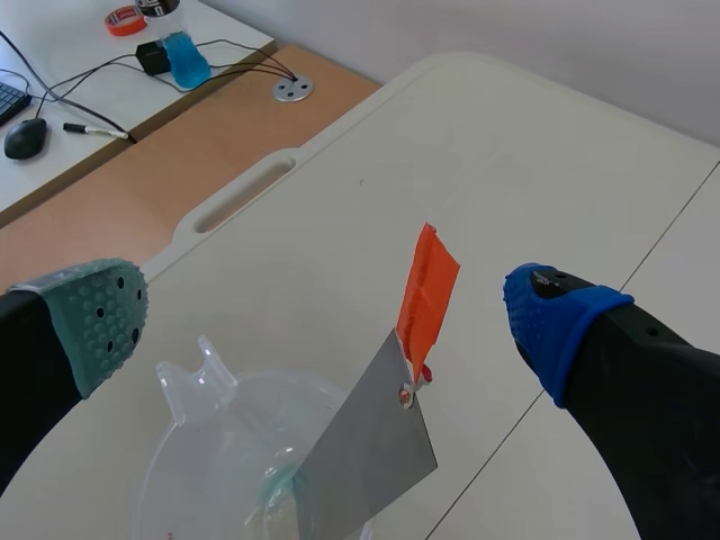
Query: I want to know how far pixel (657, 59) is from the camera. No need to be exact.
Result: Around 17 in.
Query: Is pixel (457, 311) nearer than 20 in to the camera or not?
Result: Yes.
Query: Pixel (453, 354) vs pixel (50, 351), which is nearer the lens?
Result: Pixel (50, 351).
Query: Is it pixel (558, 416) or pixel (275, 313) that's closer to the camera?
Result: Pixel (558, 416).
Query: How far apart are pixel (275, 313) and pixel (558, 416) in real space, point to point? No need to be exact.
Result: Around 7 in.
